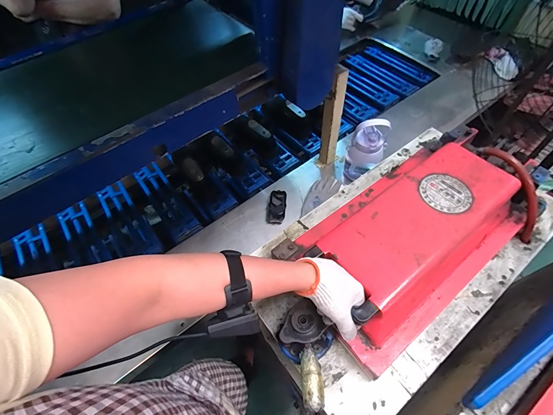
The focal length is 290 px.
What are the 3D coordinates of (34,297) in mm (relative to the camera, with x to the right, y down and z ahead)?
(-188, 70, 224)

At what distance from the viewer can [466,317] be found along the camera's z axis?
565 millimetres

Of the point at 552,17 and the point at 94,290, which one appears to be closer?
the point at 94,290

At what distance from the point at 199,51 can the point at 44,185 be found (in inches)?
17.76

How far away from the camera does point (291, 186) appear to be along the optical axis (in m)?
0.945

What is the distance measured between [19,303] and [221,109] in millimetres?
490

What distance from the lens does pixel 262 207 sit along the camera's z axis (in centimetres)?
90.0

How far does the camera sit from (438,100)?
3.821ft

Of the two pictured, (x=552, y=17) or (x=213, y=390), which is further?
(x=552, y=17)

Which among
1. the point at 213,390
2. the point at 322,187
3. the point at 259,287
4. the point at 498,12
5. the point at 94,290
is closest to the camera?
the point at 94,290

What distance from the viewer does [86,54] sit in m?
0.691

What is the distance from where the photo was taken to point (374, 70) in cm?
135.8

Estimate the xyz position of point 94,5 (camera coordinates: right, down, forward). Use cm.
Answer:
(-61.6, -68.4, 97.4)

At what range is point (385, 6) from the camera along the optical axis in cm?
148.2

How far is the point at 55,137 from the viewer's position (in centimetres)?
54.6

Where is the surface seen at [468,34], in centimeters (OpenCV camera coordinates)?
(103.6, -93.3, 155.4)

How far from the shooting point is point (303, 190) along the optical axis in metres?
0.932

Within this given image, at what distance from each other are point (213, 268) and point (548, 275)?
0.838 metres

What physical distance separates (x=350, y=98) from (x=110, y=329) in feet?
3.942

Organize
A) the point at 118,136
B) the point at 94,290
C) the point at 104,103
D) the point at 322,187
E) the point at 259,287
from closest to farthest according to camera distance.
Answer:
the point at 94,290
the point at 259,287
the point at 118,136
the point at 104,103
the point at 322,187

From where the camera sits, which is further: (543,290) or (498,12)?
(498,12)

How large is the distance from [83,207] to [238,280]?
2.837 feet

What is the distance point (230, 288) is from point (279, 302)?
258 mm
